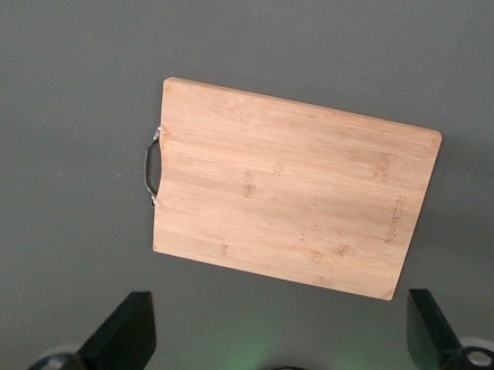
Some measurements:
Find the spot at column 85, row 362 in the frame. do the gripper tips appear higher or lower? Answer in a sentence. The gripper tips are higher in the frame.
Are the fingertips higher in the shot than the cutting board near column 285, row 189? No.
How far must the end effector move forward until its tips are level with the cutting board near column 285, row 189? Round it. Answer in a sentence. To be level with the cutting board near column 285, row 189, the gripper must still advance 0.37 m.
